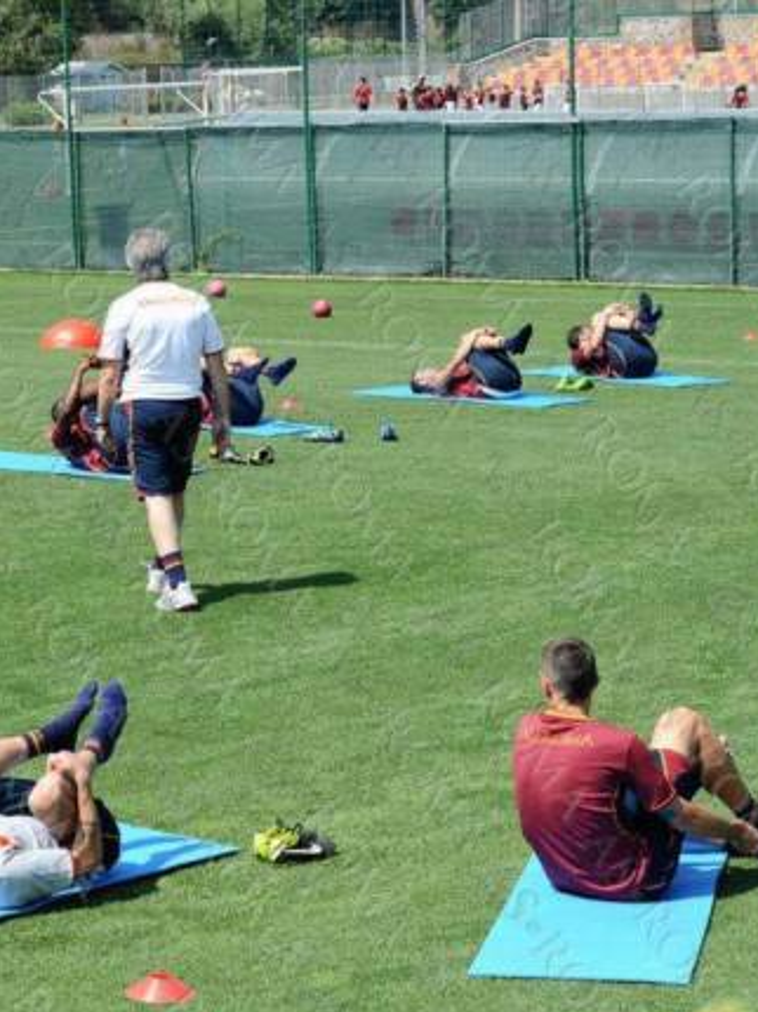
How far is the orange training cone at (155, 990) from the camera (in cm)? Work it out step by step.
Opposite edges: (124, 991), (194, 991)
Actual size: about 22.0 cm
Size in pixels = 194 - 124 = 70 px
Focal length: about 2300 px
Depth = focal length * actual size / size in pixels = 2300 * 22.0 / 70 = 722.9 cm
